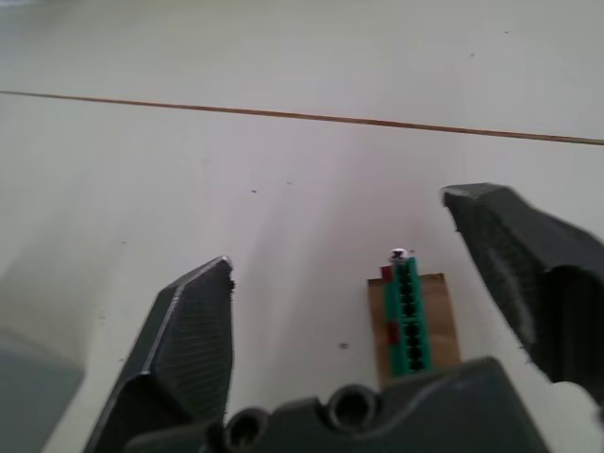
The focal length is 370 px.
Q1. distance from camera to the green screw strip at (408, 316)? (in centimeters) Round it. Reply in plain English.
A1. Looks like 11 centimetres.

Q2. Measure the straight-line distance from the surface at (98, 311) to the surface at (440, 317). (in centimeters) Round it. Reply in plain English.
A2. Roughly 15 centimetres.

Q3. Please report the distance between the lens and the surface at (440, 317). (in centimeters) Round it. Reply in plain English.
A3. 12 centimetres, roughly.

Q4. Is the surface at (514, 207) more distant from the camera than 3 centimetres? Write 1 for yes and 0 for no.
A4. 1

